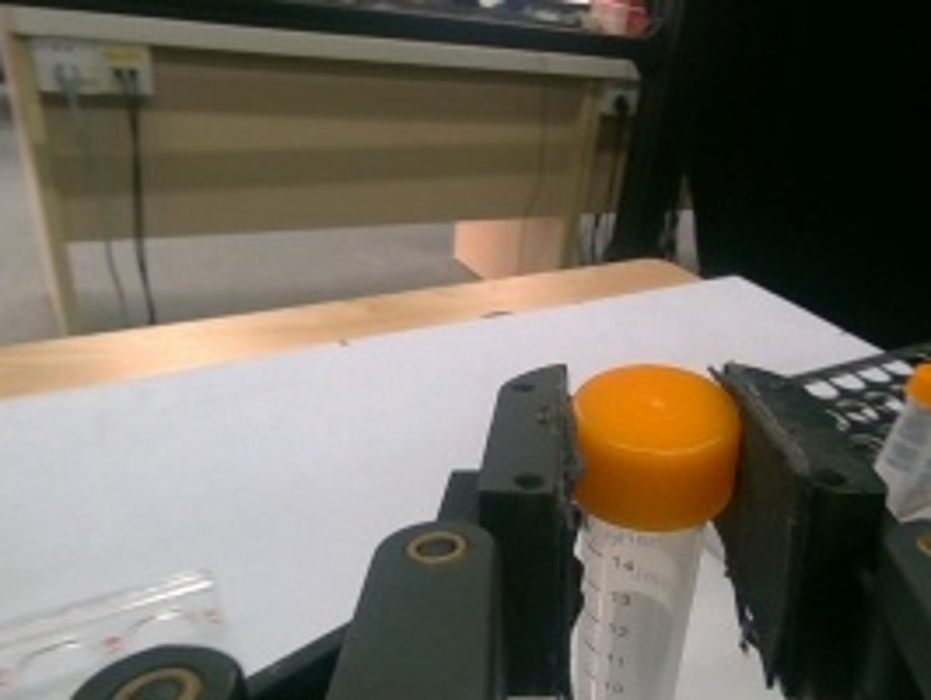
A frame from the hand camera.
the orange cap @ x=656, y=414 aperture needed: 19 millimeters
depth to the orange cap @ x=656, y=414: 96 millimeters
